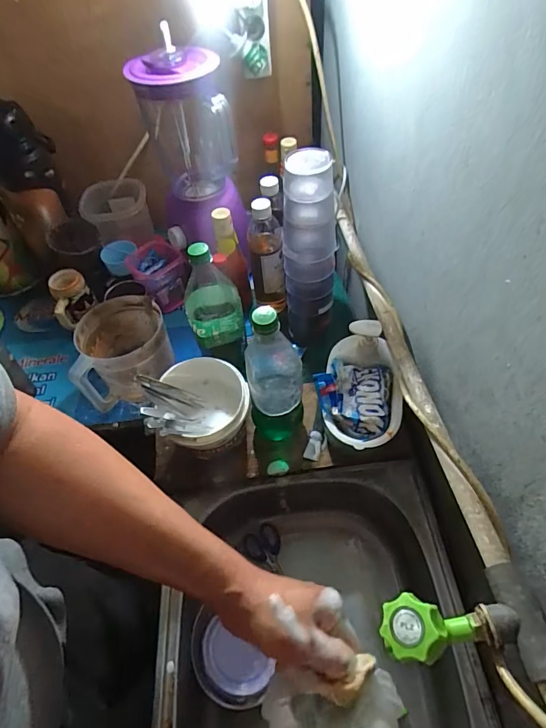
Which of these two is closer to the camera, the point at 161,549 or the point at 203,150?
the point at 161,549

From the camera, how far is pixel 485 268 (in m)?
0.407

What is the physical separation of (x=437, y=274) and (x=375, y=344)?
151 mm

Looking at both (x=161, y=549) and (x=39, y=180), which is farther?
(x=39, y=180)

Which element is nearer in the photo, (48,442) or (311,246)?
(48,442)

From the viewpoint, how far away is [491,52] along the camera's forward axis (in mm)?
350

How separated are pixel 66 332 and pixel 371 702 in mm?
856

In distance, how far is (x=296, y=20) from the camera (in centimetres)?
67.2

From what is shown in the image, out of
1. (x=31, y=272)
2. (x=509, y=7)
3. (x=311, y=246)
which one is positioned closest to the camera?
(x=509, y=7)

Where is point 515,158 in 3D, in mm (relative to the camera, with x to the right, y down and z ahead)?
(202, -171, 344)

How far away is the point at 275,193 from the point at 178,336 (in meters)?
0.361

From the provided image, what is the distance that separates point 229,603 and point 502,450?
31.0 cm

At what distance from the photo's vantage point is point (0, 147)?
0.777 meters

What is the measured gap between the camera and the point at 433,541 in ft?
2.021

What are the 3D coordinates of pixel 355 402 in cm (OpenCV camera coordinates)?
(12.4, 5.9, 62.3)

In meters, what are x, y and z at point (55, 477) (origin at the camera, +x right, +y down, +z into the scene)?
(-0.176, 0.092, 0.335)

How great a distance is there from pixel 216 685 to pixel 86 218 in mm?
905

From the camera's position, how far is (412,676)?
2.098 feet

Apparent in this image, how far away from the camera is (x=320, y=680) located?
0.323m

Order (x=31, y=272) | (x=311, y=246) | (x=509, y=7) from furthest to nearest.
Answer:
(x=31, y=272) > (x=311, y=246) > (x=509, y=7)

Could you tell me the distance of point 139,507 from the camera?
1.143 ft

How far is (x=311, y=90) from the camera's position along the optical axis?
2.703 feet

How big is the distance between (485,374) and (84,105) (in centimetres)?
95.1
